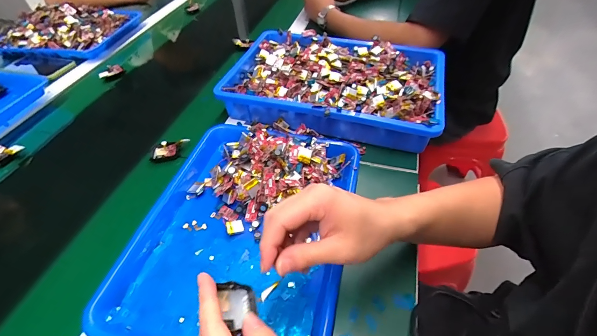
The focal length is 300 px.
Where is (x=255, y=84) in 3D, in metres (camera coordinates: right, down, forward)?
(-0.079, -0.153, 0.554)

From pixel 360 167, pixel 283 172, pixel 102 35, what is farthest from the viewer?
pixel 102 35

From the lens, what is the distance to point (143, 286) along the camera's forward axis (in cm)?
35.1

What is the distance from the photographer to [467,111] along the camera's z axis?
0.806 metres

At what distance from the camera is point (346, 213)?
25.4 centimetres

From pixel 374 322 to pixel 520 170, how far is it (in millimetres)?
231

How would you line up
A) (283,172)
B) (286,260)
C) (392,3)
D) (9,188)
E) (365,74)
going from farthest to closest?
1. (9,188)
2. (392,3)
3. (365,74)
4. (283,172)
5. (286,260)

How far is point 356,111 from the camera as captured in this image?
1.524 feet

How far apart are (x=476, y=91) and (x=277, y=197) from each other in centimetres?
66.0

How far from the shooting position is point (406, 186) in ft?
1.570

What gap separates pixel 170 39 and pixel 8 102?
76.9 centimetres

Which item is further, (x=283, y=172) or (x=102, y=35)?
(x=102, y=35)

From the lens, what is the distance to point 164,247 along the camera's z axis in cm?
38.4

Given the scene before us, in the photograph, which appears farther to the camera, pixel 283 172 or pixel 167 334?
pixel 283 172

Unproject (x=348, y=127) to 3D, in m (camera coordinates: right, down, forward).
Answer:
(0.080, -0.064, 0.482)

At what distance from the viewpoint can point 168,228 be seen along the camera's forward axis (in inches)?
15.81

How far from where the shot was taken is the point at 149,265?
1.207ft

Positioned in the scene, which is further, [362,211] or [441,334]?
[441,334]

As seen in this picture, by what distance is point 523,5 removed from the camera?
638 mm

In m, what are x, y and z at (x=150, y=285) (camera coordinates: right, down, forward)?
(-0.171, 0.136, 0.352)

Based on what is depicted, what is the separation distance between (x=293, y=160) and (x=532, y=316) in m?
0.310

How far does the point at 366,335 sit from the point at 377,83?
38.9 centimetres

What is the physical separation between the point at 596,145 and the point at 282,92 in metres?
0.409
